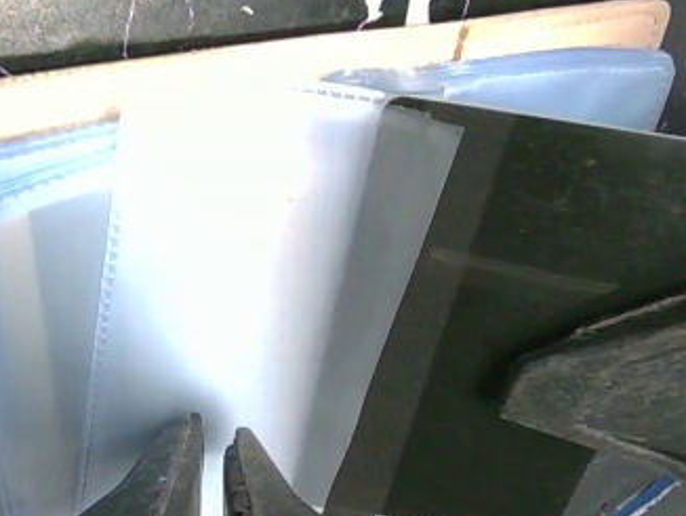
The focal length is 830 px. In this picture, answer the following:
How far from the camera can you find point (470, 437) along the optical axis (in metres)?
0.154

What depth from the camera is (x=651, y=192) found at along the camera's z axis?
130 mm

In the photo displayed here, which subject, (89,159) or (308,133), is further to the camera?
(308,133)

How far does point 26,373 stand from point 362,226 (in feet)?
0.199

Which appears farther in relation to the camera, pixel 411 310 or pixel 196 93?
pixel 411 310

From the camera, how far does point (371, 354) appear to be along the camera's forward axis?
0.149m

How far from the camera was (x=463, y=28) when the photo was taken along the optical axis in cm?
14.6

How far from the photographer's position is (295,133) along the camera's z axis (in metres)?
0.130

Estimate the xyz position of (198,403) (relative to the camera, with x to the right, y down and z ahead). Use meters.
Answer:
(-0.025, 0.025, 0.142)

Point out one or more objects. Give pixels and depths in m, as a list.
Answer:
- dark-looking credit card (550, 287): 0.139 m

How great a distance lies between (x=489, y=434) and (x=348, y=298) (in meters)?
0.036

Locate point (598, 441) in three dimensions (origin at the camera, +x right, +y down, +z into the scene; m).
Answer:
(0.043, 0.031, 0.144)

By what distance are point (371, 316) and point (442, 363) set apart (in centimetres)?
1.5

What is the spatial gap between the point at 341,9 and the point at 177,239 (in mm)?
43

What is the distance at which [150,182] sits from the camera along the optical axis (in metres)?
0.118

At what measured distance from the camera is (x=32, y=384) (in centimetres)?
11.8

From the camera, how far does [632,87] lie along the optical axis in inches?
6.67

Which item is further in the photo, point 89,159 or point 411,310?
point 411,310
